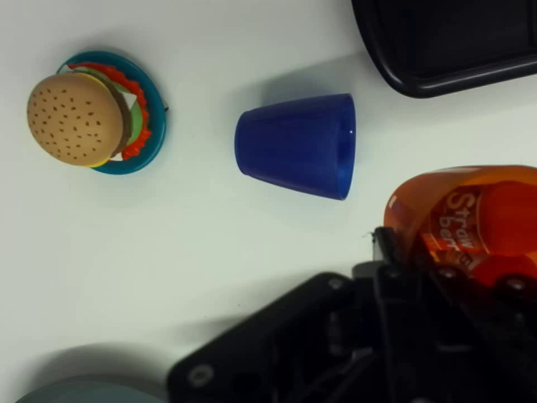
If the robot picked up the blue cup and carried it over to the black tray near x=447, y=46, would it move up or down in the image?
1) down
2) up
Answer:
2
in this photo, which way does the blue cup have to slide to end up at the black tray near x=447, y=46: right or left?
1) right
2) left
Answer:
1
Is the blue cup less than 1 in wide from edge to edge?
1) No
2) Yes
Answer:
1
